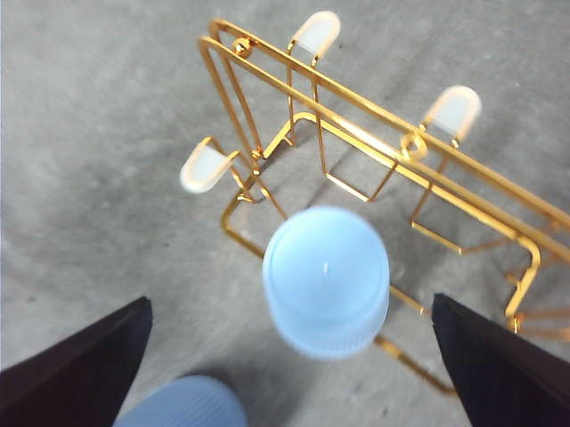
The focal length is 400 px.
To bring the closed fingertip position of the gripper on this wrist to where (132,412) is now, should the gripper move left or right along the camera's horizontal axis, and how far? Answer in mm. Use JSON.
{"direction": "left", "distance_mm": 96}

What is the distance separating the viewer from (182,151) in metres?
0.367

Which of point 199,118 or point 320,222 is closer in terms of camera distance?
point 320,222

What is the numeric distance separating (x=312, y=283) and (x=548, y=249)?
9.2 cm

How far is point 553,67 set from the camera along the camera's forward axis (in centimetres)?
35.0

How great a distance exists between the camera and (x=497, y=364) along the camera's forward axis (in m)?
0.089

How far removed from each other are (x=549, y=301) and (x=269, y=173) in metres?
0.241

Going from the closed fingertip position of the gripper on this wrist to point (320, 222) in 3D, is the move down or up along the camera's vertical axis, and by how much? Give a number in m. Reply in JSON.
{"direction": "up", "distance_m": 0.025}

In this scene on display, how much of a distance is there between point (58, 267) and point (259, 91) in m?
0.237

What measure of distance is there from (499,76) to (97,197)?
1.218 feet

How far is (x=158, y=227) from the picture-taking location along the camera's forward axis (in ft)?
1.149

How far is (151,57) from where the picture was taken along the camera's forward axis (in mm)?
397

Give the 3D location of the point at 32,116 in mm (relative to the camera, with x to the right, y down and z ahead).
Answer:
(-253, -94, 394)

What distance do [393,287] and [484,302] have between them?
0.224 feet

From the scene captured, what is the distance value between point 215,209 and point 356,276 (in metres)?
0.199

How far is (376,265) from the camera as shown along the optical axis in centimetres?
17.7

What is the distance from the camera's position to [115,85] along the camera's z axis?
0.393 m

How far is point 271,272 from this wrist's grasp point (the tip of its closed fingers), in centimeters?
5.9

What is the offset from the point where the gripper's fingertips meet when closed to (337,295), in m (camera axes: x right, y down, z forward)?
(0.019, 0.007, 0.053)

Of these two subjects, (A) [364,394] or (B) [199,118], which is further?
(B) [199,118]

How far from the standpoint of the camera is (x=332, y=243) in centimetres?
18.2

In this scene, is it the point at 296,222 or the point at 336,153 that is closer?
the point at 296,222

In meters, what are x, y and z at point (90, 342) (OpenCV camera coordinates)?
(-0.046, 0.030, 0.093)

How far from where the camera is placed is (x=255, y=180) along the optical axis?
1.151ft

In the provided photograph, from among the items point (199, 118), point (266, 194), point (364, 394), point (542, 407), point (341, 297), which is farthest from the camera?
point (199, 118)

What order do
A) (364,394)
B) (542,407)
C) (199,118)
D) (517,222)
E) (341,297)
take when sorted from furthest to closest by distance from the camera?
(199,118), (364,394), (341,297), (517,222), (542,407)

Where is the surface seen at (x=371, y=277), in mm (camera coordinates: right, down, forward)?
(35, 29, 176)
